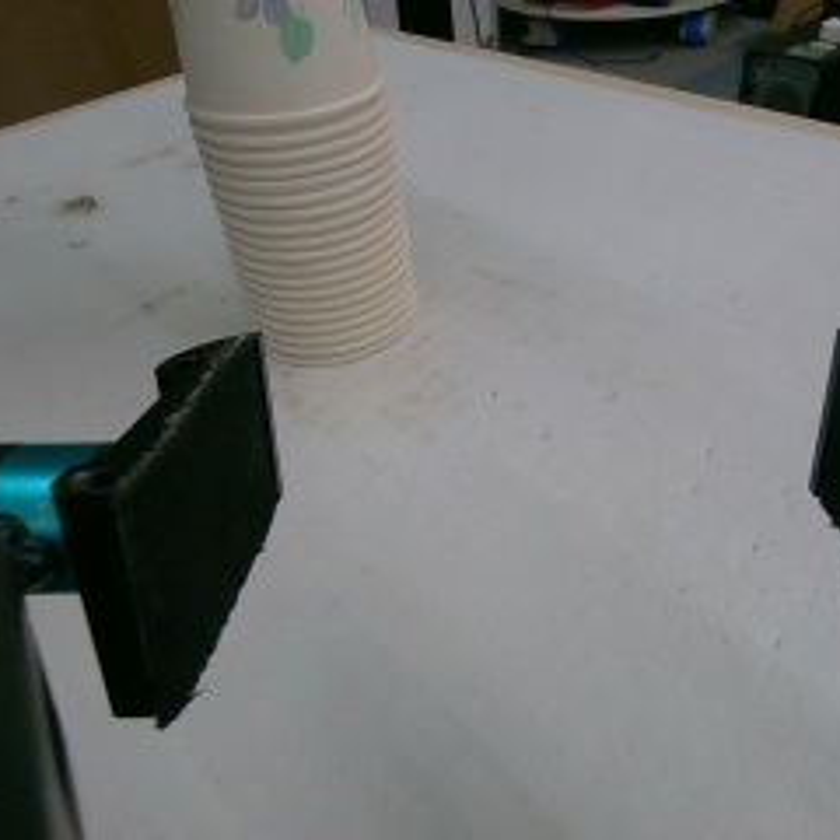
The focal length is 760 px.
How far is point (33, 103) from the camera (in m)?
1.736
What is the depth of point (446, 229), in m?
0.395
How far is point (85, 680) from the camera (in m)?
0.207
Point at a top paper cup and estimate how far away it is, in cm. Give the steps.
Pixel: (278, 54)
Edges: (183, 57), (372, 57)
Size in pixels = 372 - 183 = 189 px
Real size: about 6.1 cm
Depth = focal length * real size / size in pixels = 760 * 6.1 / 189 = 24.5 cm
